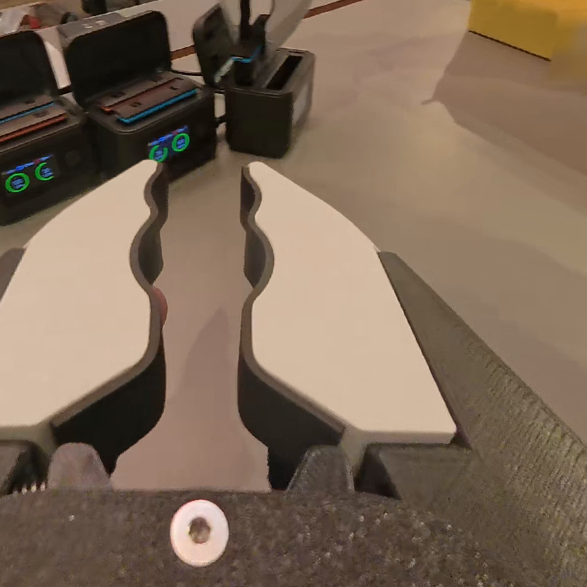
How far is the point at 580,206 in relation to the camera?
0.311m

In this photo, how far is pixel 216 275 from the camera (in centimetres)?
25.2

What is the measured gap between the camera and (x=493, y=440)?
7.3 cm

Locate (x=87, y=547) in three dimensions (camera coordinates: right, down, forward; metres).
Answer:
(-0.021, 0.024, 0.050)

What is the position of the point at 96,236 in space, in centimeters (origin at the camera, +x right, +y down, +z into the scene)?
(-4.0, -1.2, 9.0)

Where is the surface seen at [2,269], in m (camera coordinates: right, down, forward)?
(-0.053, -0.004, 0.080)

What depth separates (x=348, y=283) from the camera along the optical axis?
91 mm

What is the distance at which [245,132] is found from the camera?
0.311 meters

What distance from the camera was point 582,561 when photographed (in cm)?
6.4

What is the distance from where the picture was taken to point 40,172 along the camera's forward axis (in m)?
0.253

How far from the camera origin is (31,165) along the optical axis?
246mm

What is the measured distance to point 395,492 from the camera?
6.5 cm
